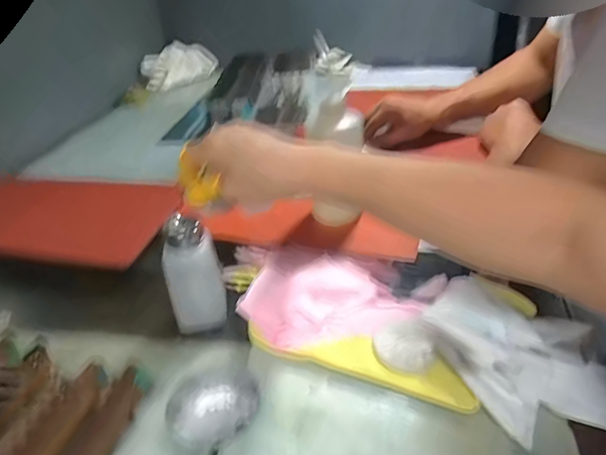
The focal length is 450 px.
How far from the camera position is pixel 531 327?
0.428m

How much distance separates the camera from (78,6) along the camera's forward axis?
48.73 inches

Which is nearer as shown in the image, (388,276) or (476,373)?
(476,373)

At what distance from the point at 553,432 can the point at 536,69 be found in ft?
2.042

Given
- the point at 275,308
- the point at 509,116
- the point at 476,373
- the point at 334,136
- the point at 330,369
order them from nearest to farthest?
the point at 476,373
the point at 330,369
the point at 275,308
the point at 334,136
the point at 509,116

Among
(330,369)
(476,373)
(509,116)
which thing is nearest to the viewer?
(476,373)

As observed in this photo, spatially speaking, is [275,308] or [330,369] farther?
[275,308]

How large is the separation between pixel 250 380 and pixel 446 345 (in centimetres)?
19.3

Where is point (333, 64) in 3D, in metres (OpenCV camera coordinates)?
(0.086, -0.451, 1.244)

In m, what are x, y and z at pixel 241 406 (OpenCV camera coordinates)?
(-0.057, 0.167, 0.418)

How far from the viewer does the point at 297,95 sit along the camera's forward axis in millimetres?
994

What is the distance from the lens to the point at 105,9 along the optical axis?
4.110ft

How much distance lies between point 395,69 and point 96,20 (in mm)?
849

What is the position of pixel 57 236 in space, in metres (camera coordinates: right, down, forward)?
(-0.324, 0.012, 0.592)

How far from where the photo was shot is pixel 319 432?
0.396 meters

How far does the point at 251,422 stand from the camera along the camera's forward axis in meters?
0.408

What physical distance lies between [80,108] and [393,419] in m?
1.381

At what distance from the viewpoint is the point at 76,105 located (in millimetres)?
1394

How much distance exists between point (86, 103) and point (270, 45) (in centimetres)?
62.0

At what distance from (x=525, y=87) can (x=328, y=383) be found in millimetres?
644

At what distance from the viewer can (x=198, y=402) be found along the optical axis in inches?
16.62

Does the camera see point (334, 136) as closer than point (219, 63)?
Yes

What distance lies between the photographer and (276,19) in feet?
3.802
